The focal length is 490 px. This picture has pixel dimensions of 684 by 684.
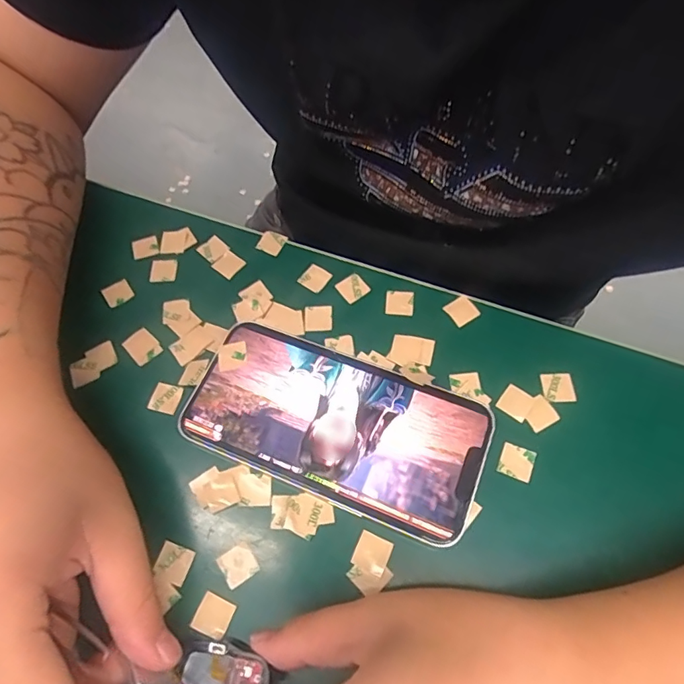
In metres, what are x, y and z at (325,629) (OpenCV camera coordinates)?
(-0.006, 0.108, 0.185)

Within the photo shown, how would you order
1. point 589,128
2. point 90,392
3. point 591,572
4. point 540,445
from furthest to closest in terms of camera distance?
point 90,392 → point 540,445 → point 591,572 → point 589,128

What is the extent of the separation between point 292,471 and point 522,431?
0.374 feet

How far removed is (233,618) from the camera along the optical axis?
0.211m

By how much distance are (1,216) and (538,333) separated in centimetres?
27.8

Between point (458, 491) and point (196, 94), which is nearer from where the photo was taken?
point (458, 491)

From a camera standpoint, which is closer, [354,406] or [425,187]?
[354,406]

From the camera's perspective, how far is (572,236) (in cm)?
25.1

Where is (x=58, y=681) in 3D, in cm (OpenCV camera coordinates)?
(-8.3, 9.9, 14.3)

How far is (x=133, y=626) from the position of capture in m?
0.180

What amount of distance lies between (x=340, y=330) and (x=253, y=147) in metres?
1.220

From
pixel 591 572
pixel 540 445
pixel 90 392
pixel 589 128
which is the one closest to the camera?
pixel 589 128

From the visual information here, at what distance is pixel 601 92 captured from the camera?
0.176 metres

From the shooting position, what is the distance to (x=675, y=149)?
0.180 meters

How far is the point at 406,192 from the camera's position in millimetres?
286

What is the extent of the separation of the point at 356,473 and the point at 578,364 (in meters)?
0.131

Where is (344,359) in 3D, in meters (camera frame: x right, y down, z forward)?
(0.002, 0.009, 0.256)

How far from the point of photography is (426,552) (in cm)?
21.9

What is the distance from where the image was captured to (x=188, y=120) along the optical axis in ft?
4.821

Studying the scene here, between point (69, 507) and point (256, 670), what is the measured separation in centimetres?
9.8

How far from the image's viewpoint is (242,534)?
0.741 ft

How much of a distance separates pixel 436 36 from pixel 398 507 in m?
0.196

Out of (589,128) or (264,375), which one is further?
(264,375)
